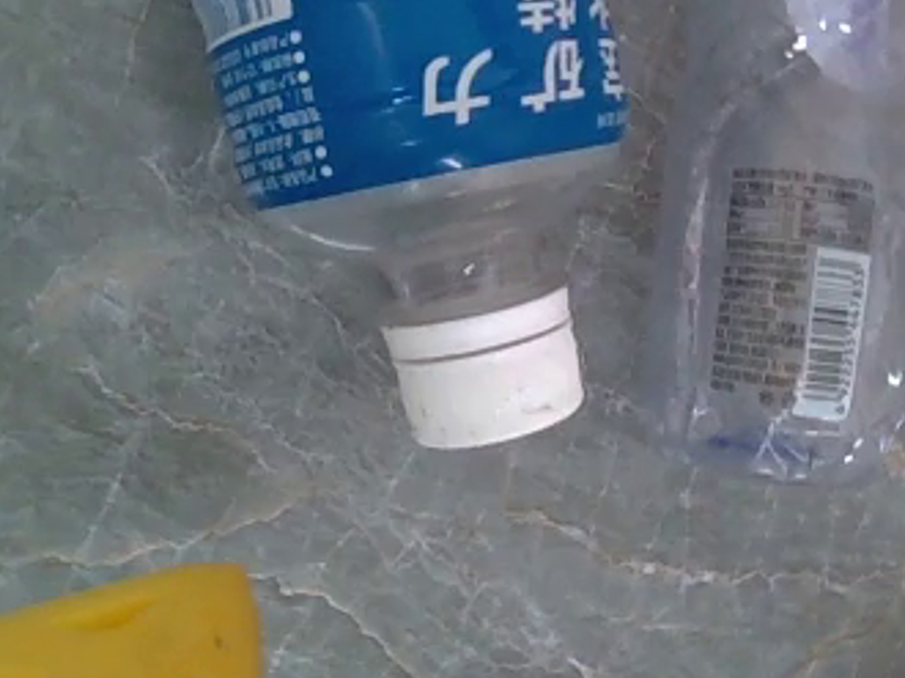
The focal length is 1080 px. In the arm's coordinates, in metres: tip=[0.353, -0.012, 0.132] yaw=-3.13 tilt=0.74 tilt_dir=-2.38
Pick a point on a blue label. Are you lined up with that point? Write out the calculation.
Blue label: pixel (399, 75)
Where the gripper would land if lowered vertically: (268, 429)
Error right in the image: about 0.003 m
Error up in the image: about 0.056 m
Image right, in the arm's axes = (cos(yaw), sin(yaw)) = (cos(-3.13), sin(-3.13)) = (-1.000, -0.012)
Image up, in the arm's axes = (-sin(yaw), cos(yaw)) = (0.012, -1.000)
Move = error right * image right + error up * image up = 0.003 * (-1.000, -0.012) + 0.056 * (0.012, -1.000) = (-0.002, -0.056) m
Target = tip + move = (0.353, -0.012) + (-0.002, -0.056) = (0.351, -0.068) m
Distance to move = sqrt((-0.002)^2 + (-0.056)^2) = 0.056 m
Lined up (within 0.02 m)? 0.056 >= 0.02, so no
